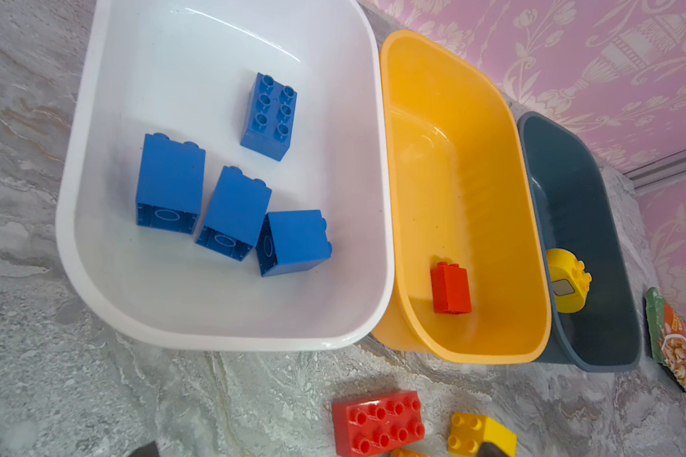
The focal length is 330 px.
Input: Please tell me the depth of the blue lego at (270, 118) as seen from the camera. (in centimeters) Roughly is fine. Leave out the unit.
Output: 23
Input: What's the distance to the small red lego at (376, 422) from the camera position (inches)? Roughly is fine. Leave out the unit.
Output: 9
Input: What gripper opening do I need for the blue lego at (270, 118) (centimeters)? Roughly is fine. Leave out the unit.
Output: 3
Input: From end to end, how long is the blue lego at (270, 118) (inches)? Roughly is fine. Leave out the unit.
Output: 2
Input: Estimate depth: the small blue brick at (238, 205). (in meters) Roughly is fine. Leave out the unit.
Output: 0.19
